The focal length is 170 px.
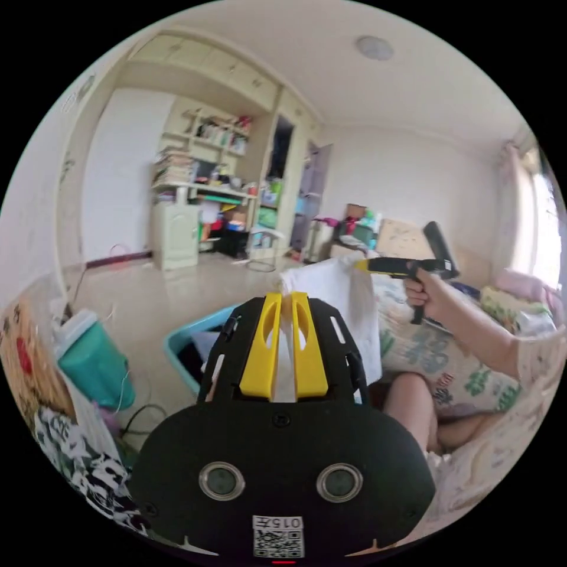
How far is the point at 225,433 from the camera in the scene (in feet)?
0.131

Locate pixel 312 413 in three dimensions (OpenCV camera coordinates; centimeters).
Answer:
(0.9, 4.2, 4.7)

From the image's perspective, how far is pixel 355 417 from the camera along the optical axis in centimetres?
4.5

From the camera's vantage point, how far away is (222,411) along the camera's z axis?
47 mm

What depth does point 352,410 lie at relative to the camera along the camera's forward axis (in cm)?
4.7

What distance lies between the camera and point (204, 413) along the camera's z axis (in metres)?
0.045

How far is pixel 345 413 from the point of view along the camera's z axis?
4.6 cm

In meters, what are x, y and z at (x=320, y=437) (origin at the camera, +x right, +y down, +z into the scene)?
(0.011, 0.047, 0.040)

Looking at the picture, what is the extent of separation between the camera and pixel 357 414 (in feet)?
0.149

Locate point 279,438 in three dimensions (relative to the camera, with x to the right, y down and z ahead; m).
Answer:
(-0.002, 0.047, 0.040)

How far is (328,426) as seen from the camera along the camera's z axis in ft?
0.141

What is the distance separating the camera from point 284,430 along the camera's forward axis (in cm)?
4.2
